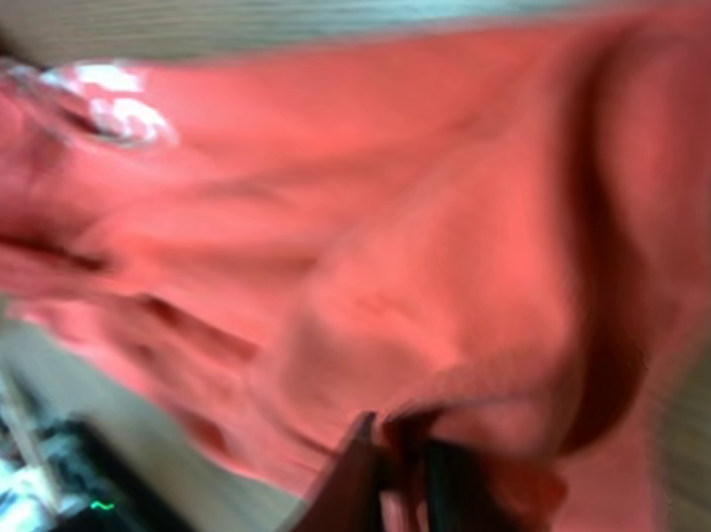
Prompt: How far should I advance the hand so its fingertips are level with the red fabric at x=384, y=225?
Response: 68 millimetres

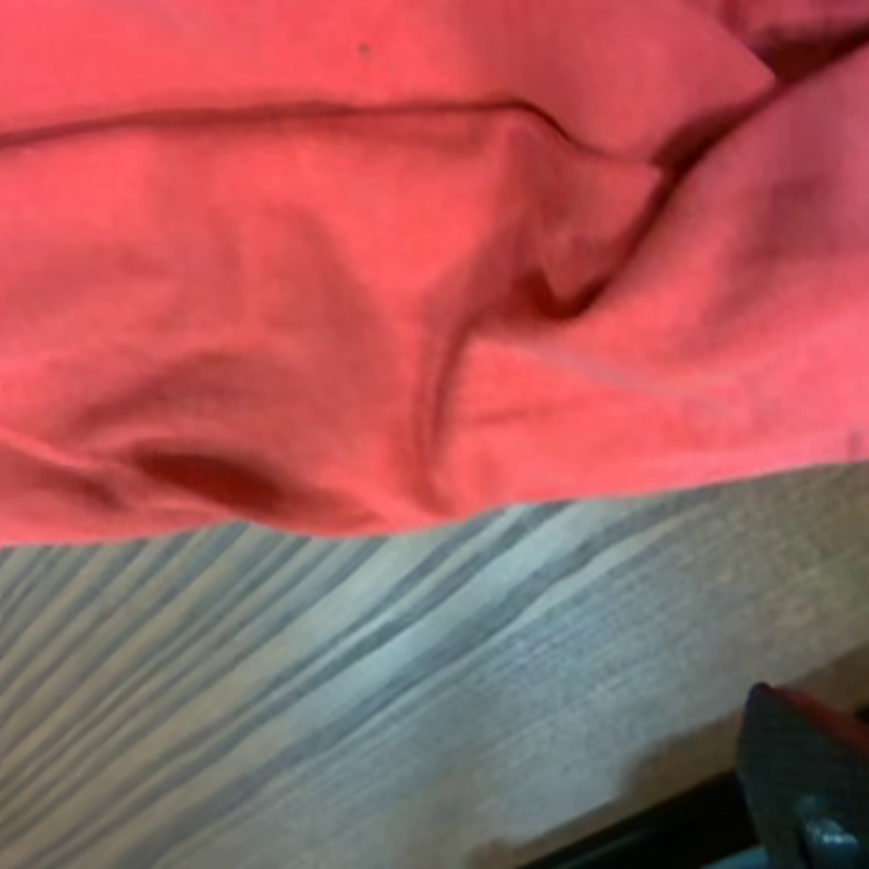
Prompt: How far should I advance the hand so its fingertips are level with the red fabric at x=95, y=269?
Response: 107 millimetres

